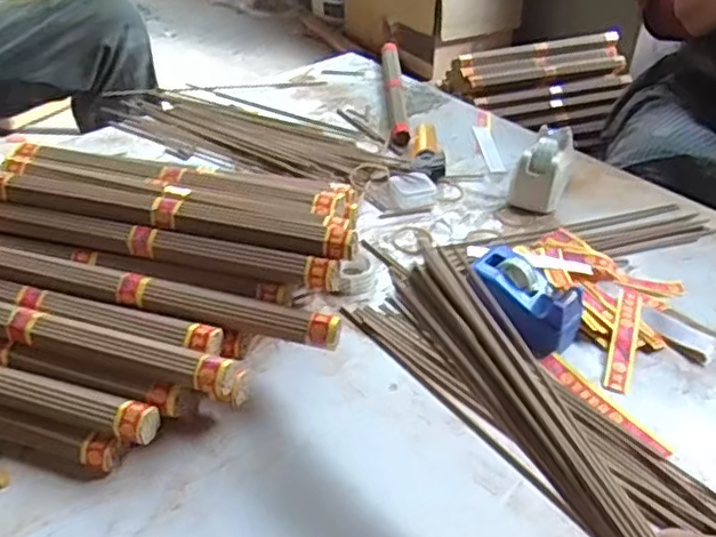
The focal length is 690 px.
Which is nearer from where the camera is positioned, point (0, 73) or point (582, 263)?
point (582, 263)

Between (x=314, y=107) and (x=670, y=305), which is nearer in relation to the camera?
(x=670, y=305)

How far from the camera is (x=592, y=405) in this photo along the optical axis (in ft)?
1.793

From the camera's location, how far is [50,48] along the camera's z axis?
105.3 cm

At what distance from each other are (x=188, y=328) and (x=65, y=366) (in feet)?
0.300

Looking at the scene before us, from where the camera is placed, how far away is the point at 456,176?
0.829m

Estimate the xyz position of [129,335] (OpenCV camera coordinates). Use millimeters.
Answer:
(-169, 49, 516)

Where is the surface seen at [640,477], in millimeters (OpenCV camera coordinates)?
(201, 148, 489)

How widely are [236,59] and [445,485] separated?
1.991 m

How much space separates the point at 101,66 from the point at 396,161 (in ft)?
1.848

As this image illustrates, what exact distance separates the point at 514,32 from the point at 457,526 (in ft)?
6.087

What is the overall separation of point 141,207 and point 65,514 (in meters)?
0.235

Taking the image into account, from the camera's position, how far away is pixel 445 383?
1.854ft

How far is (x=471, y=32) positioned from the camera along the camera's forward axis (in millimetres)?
1993

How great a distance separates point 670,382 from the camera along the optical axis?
568 mm

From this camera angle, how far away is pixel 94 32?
1.065 metres

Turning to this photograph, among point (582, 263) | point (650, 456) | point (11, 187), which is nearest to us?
point (650, 456)

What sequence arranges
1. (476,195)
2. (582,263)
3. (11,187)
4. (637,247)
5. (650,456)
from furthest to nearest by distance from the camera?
(476,195), (637,247), (582,263), (11,187), (650,456)

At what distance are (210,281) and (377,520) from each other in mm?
220

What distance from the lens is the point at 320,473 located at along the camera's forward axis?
1.606 feet

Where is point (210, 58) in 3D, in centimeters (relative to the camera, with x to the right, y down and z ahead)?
(-47.8, -68.1, 226.2)

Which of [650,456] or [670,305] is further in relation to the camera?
[670,305]

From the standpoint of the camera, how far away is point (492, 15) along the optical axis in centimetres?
200.0
